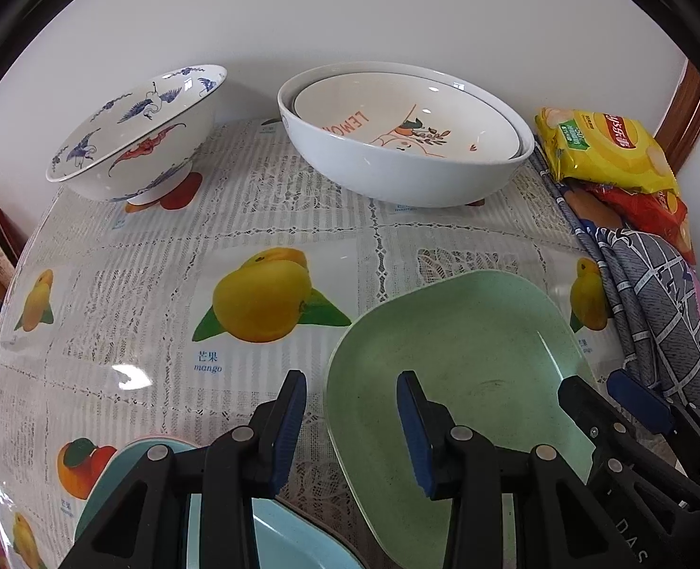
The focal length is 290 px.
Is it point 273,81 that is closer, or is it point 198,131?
point 198,131

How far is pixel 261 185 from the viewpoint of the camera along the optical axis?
216mm

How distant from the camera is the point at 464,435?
72mm

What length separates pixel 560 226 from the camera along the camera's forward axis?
218 millimetres

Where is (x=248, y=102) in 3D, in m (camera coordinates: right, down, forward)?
(-0.115, -0.209, 0.271)

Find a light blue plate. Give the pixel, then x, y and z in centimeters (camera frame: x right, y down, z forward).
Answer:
[285, 544], at (-2.9, 11.2, 8.7)

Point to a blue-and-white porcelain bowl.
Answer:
(134, 132)

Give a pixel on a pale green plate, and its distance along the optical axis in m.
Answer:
(460, 345), 0.147 m

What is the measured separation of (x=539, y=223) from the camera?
0.707 feet

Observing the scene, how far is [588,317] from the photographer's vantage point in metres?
0.168

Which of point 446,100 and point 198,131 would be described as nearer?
point 198,131

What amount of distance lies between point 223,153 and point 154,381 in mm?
215

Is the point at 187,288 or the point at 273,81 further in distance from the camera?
the point at 273,81

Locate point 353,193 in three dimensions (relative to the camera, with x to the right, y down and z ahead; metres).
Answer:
(0.002, -0.069, 0.213)

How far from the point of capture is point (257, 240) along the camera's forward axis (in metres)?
0.185

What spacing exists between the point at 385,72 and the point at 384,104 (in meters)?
0.038

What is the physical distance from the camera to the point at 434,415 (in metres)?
0.085

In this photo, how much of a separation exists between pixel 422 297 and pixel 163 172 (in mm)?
199

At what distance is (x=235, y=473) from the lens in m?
0.057

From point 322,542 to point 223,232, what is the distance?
19.2 centimetres

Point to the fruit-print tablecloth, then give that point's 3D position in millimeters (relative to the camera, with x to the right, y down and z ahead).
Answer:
(167, 307), at (-114, 13, 155)

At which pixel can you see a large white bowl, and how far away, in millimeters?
[403,165], 143 millimeters
